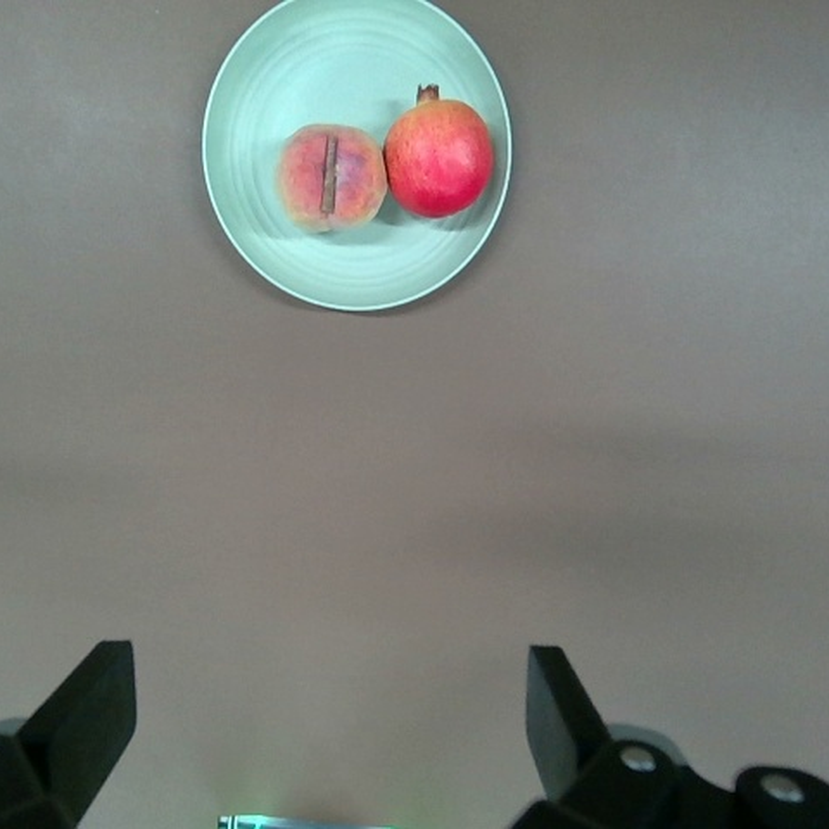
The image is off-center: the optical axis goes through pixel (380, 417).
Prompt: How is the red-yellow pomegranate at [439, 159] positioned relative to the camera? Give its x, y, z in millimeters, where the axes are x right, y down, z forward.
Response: (39, -173, 449)

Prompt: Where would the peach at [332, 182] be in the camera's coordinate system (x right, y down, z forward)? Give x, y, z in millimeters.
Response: (-33, -158, 450)

